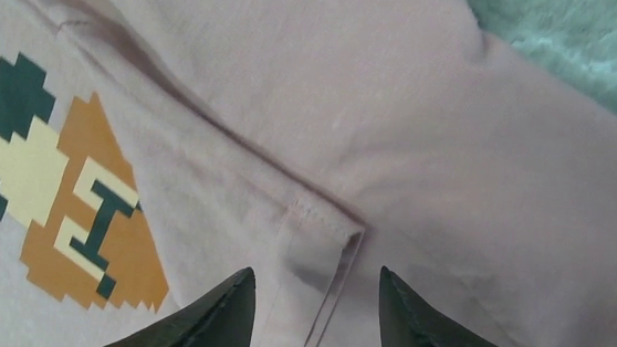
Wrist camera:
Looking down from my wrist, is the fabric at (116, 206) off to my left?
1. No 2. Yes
2
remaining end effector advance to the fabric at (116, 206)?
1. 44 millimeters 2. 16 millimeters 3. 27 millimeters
1
